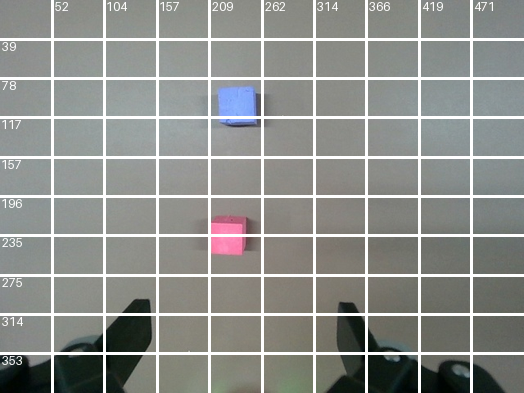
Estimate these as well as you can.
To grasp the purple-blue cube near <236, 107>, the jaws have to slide left.
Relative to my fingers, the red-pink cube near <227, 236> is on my left.
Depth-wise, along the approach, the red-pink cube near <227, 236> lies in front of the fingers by 415 mm.
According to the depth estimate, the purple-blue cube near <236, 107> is 546 mm from the camera.
